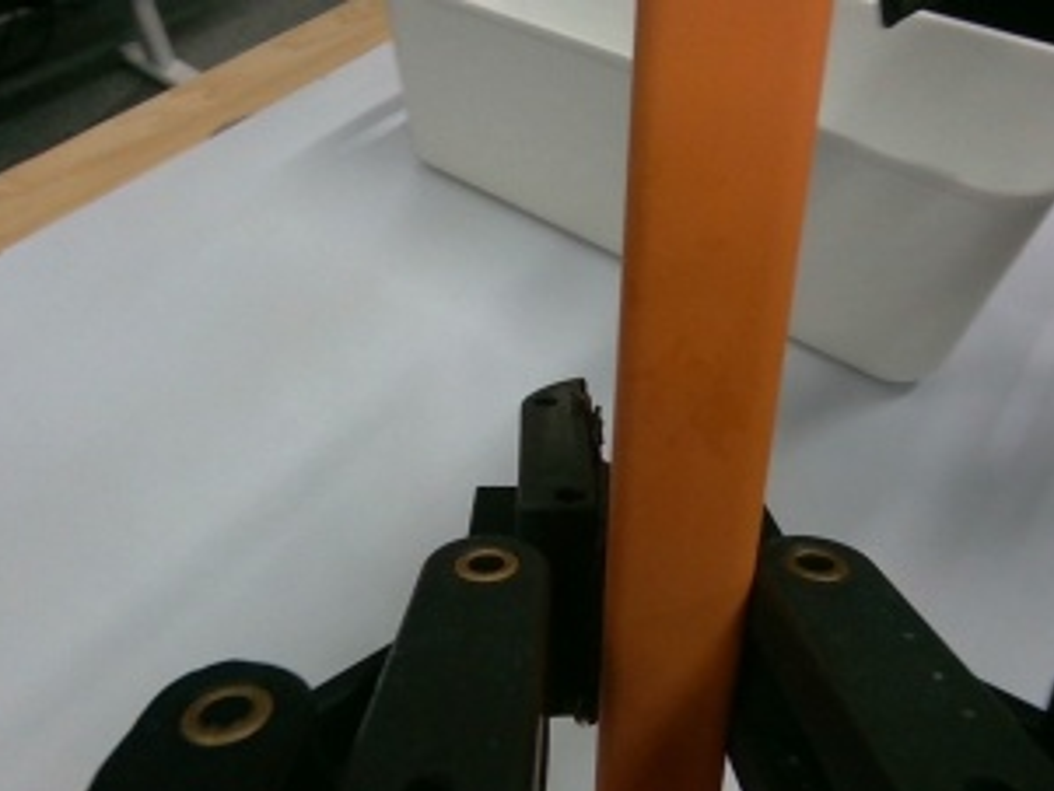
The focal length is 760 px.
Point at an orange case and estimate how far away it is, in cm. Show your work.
Location: (705, 404)
Edges: (618, 414), (775, 423)
Span in pixels = √((775 − 618)² + (423 − 414)²) = 157 px
Real span ≈ 1.4 cm
Depth = focal length × real span ÷ span in pixels = 760 × 1.4 ÷ 157 = 6.8 cm
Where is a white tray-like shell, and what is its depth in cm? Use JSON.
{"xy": [845, 194], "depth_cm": 24.5}
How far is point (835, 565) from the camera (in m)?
0.075
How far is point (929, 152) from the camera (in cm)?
30.5
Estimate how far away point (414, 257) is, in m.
0.341
